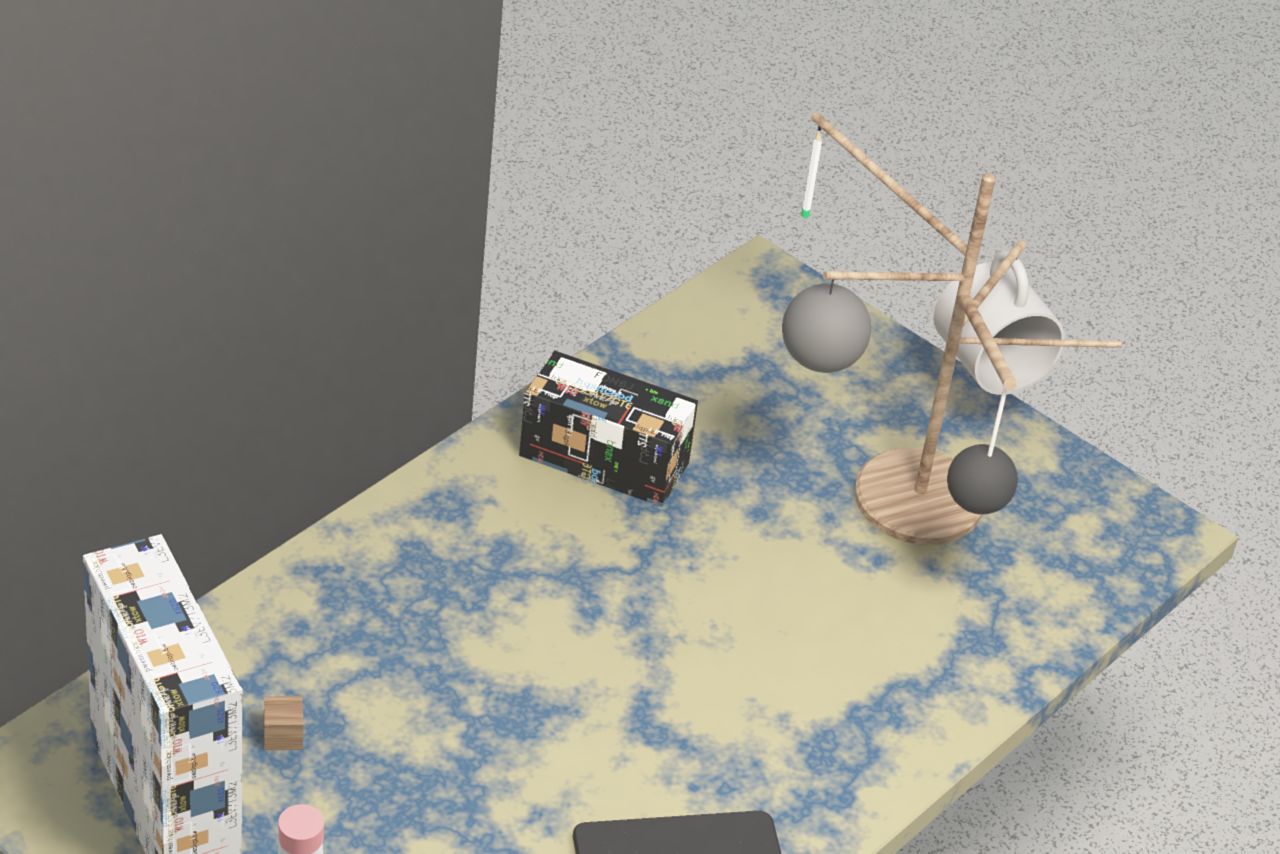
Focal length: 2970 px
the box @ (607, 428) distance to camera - 2.54 m
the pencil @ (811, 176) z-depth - 2.53 m
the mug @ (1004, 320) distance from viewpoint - 2.57 m
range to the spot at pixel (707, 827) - 2.31 m
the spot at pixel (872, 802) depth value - 2.35 m
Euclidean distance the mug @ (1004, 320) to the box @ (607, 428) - 0.36 m
